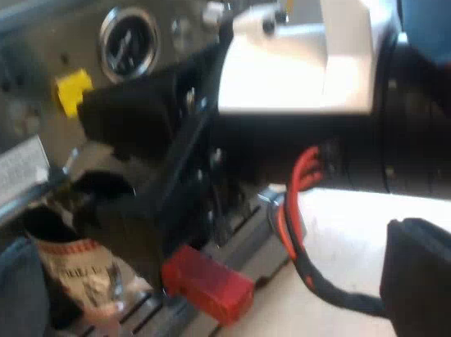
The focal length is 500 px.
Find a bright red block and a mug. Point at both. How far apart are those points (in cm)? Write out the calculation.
Bright red block: at (209, 283), depth ~ 24.6 cm
Mug: at (82, 271), depth ~ 35.0 cm
Difference in the image plane ~ 8.8 cm
Depth difference = 35.0 - 24.6 = 10.4 cm
Distance = sqrt(difference in the image plane**2 + depth difference**2) = sqrt(8.8**2 + 10.4**2) = 13.6 cm
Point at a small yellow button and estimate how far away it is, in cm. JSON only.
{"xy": [72, 92], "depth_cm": 25.8}
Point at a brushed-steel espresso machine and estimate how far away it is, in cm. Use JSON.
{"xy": [16, 51], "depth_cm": 23.0}
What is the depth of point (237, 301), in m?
0.24
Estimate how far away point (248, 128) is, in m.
0.17
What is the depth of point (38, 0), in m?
0.23
